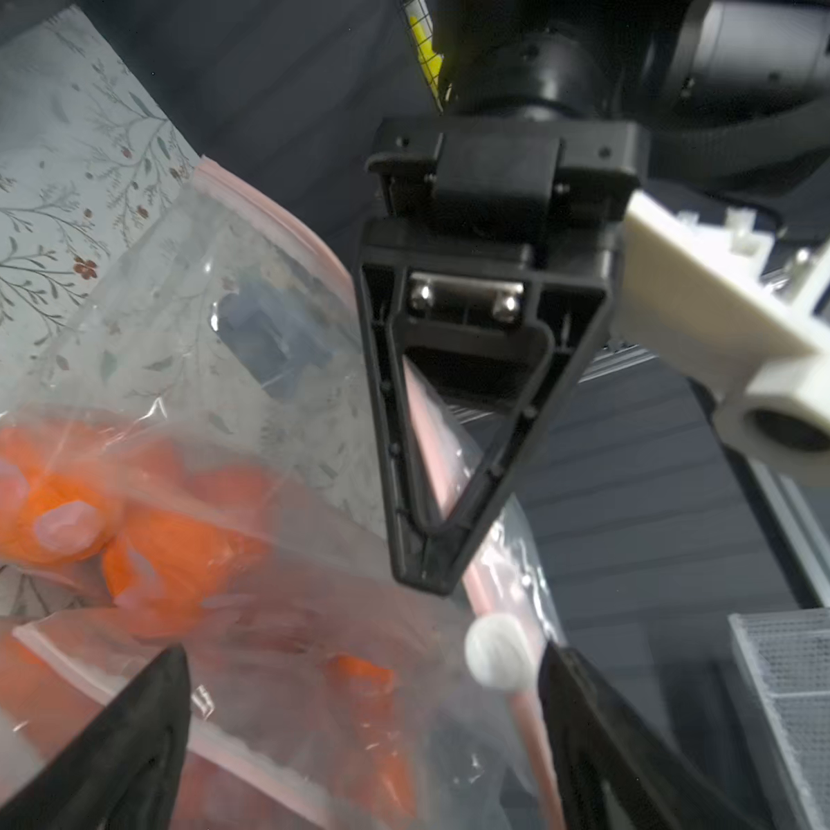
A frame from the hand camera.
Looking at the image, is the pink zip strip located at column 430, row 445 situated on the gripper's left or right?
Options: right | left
right
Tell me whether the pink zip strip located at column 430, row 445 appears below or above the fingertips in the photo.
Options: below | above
above
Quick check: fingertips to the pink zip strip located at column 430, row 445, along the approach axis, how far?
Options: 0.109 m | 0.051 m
0.051 m
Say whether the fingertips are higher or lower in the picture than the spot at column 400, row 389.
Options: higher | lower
lower
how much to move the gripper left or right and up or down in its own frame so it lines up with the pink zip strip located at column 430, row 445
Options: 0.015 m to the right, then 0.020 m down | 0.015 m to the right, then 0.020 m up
0.015 m to the right, then 0.020 m up
